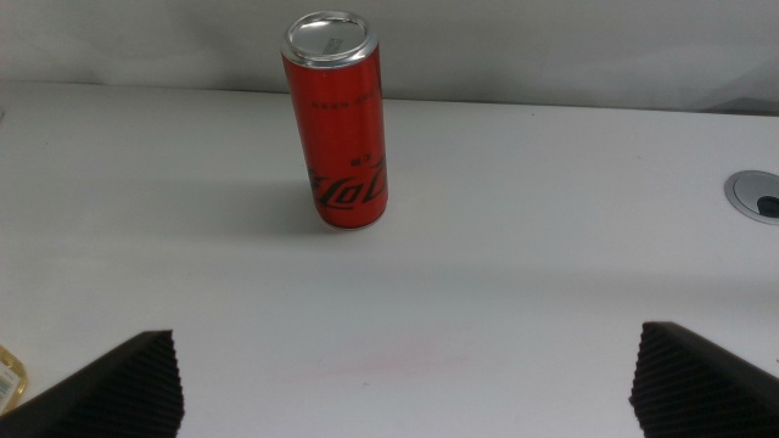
The distance separating the red can at pixel (331, 40) from the fingertips is 0.245 m.
The horizontal and vertical correction to target the yellow bottle at pixel (17, 376) is 0.236 m left and 0.136 m down.
For the fingertips to be even with the yellow bottle at pixel (17, 376), the arm must advance 0.183 m.
